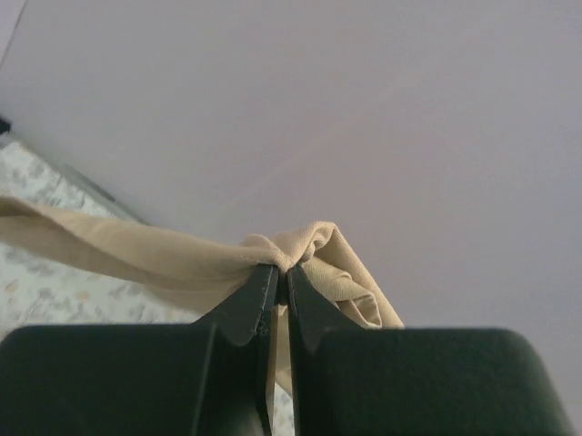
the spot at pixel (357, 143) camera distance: 50.1 cm
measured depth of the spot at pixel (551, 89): 41.7 cm
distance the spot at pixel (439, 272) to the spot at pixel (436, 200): 15.3 cm
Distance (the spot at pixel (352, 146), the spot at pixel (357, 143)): 0.9 cm
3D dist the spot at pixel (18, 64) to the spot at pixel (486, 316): 88.1 cm
